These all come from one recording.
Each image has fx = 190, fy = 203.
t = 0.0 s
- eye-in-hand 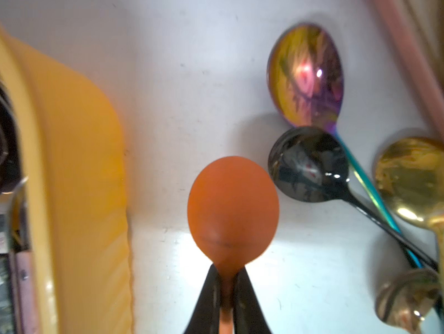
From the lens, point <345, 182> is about 96 millimetres away.
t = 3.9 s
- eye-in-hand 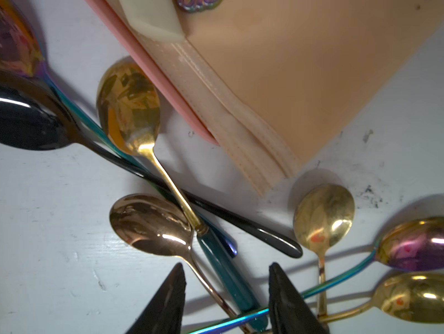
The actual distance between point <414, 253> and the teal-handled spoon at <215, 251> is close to 128 millimetres.
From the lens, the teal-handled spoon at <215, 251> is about 117 millimetres away.
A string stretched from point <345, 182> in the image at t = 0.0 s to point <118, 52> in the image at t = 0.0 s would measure 143 millimetres.
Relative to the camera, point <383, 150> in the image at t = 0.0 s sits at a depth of 109 millimetres.
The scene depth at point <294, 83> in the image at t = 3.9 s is 95 millimetres.
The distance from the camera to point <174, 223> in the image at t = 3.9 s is 110 millimetres.
